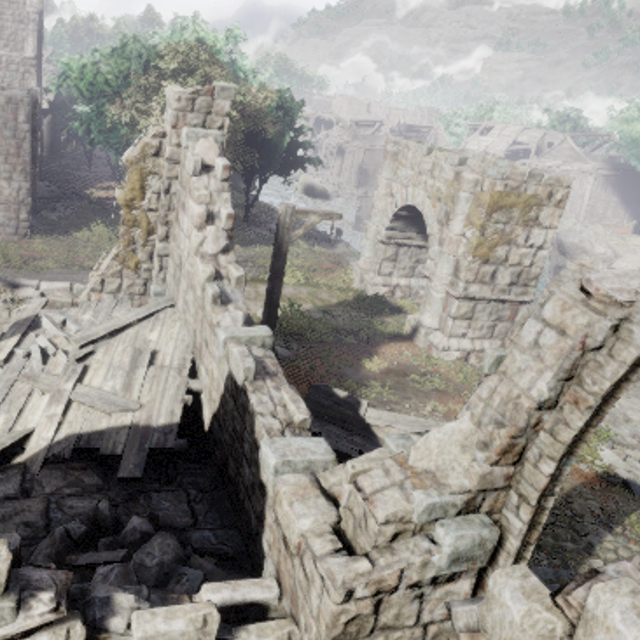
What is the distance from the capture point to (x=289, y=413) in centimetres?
745

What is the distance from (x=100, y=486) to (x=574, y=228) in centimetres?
4604

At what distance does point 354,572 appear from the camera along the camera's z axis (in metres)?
4.48

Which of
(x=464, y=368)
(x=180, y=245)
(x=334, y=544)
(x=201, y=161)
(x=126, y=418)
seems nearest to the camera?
(x=334, y=544)

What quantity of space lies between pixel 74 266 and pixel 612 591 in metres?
21.1

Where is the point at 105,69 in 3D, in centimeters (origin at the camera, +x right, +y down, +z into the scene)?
(-1198, -1403, 2949)

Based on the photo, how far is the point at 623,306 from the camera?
462cm

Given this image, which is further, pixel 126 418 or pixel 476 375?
pixel 476 375

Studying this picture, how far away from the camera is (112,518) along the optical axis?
7322 millimetres

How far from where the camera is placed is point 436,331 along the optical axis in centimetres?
1875

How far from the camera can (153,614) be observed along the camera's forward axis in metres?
4.42

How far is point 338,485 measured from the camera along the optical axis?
552 centimetres

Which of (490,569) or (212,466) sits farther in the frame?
(212,466)

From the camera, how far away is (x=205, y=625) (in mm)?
4478

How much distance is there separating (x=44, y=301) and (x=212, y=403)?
532 cm

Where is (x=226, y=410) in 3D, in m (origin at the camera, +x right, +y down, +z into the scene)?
(-1.45, 1.36, 8.44)

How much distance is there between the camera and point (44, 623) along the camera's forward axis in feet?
13.0

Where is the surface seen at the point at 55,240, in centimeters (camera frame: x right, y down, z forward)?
(-1144, -343, 2271)

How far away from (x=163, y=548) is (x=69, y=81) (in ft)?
98.1

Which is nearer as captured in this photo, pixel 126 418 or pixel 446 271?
pixel 126 418

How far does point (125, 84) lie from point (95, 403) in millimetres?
26915

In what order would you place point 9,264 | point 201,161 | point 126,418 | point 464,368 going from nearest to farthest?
point 126,418
point 201,161
point 464,368
point 9,264

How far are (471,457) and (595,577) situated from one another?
1759 mm
